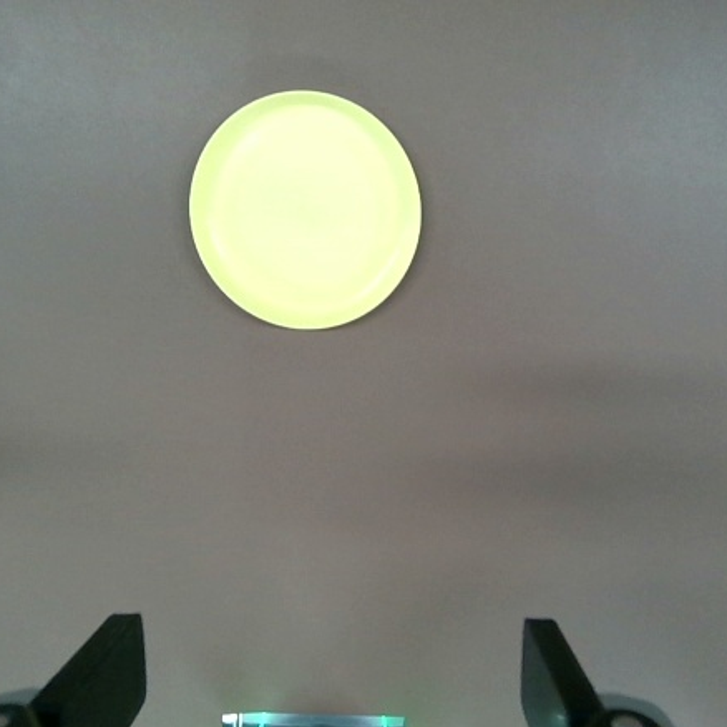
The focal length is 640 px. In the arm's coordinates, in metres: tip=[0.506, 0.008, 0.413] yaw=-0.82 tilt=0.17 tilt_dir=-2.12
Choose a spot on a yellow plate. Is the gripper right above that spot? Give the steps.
Yellow plate: pixel (306, 208)
Going straight down, the gripper lands at: (343, 340)
Gap right in the picture ~ -0.027 m
Gap up in the picture ~ 0.112 m
Picture right, in the arm's axes = (cos(yaw), sin(yaw)) = (cos(-0.82), sin(-0.82)) = (0.682, -0.731)
Picture up, in the arm's axes = (-sin(yaw), cos(yaw)) = (0.731, 0.682)
Move = gap right * picture right + gap up * picture up = -0.027 * (0.682, -0.731) + 0.112 * (0.731, 0.682) = (0.063, 0.096) m
Goal = tip + move = (0.506, 0.008) + (0.063, 0.096) = (0.569, 0.104) m
Length of the move = sqrt(0.063**2 + 0.096**2) = 0.115 m
Lined up (within 0.02 m)? 0.115 >= 0.02, so no
